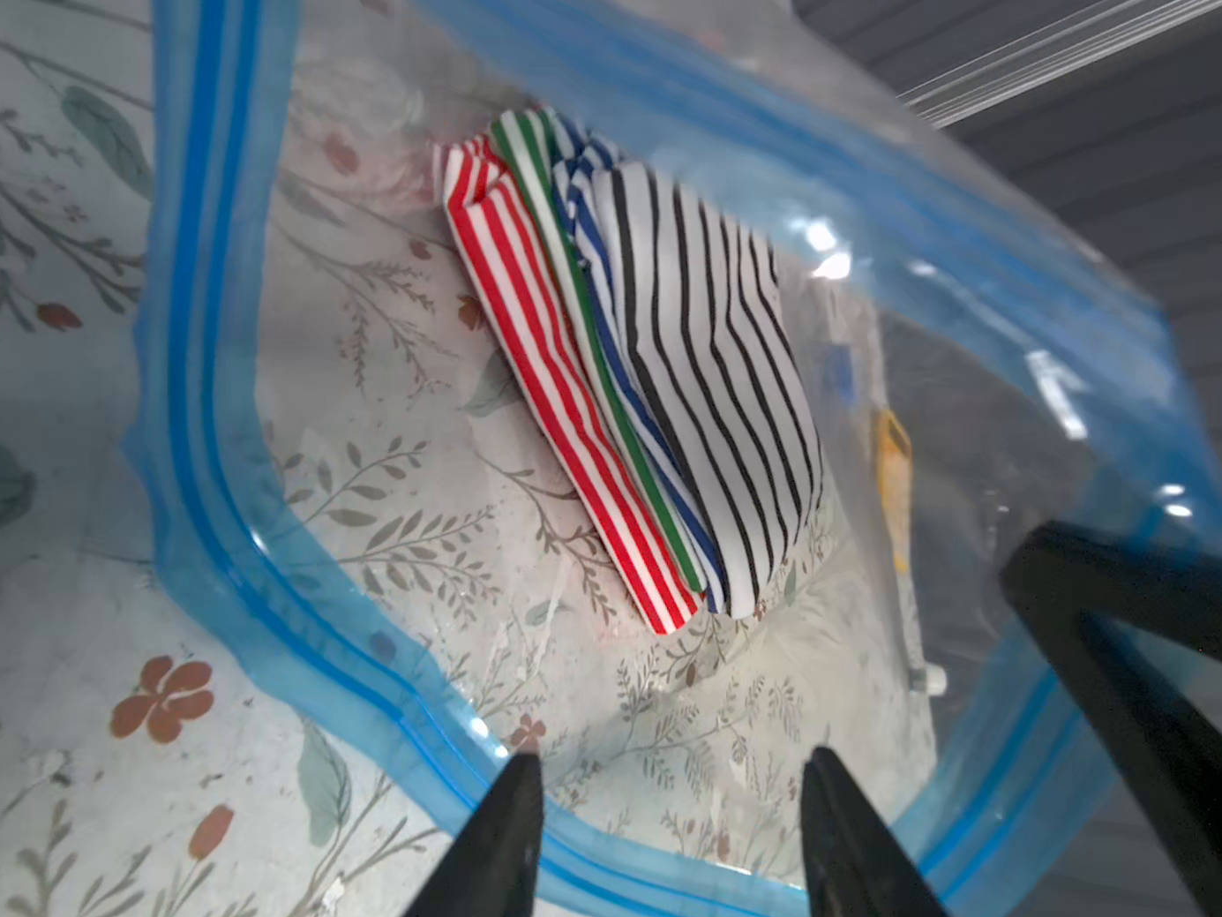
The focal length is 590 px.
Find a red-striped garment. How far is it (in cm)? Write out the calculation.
Position in the image: (496, 233)
Opposite edges: (455, 145), (667, 632)
Size in the image = √((667 - 455)² + (632 - 145)²) = 531 px
Physical size ≈ 18.5 cm
Distance = focal length · physical size / size in the image = 590 · 18.5 / 531 = 20.6 cm
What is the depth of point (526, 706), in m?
0.203
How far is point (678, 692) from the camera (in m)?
0.275
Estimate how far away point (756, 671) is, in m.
0.338
